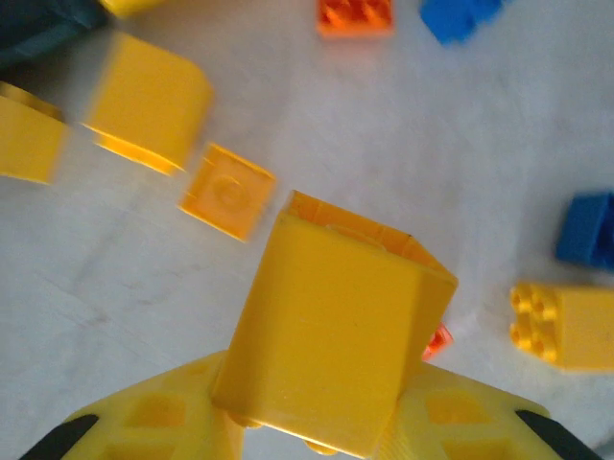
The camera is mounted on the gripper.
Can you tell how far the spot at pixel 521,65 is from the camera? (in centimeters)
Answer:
17.6
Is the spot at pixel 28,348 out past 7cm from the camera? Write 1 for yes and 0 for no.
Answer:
1
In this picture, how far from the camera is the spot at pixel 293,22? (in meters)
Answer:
0.174
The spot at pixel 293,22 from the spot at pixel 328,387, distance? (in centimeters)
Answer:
16.4
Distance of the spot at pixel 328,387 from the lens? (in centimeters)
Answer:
7.0
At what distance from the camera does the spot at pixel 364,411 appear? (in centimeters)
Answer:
7.1
